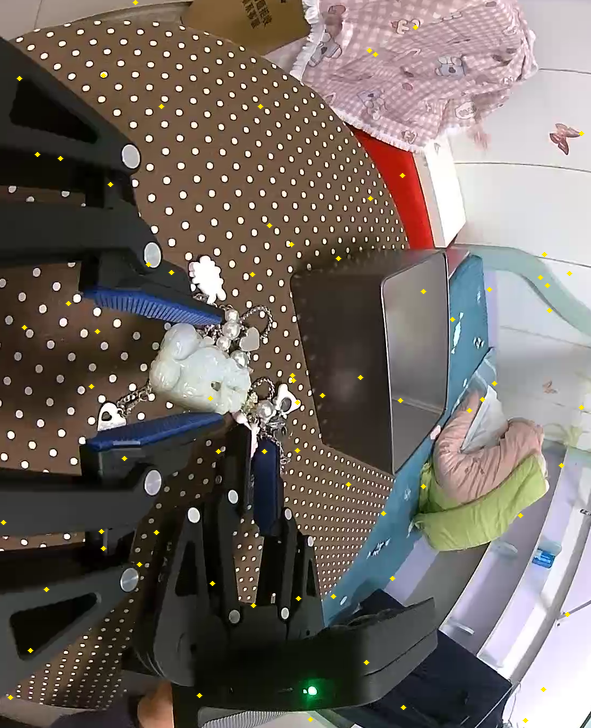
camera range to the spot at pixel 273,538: 18 cm.
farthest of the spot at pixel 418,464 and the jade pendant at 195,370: The spot at pixel 418,464.
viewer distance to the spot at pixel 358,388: 21 cm.
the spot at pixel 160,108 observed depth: 12 cm.
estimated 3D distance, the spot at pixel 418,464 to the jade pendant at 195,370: 125 cm.
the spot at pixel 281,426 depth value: 23 cm.
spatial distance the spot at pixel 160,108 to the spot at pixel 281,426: 21 cm.
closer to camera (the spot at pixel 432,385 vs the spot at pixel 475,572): The spot at pixel 432,385.
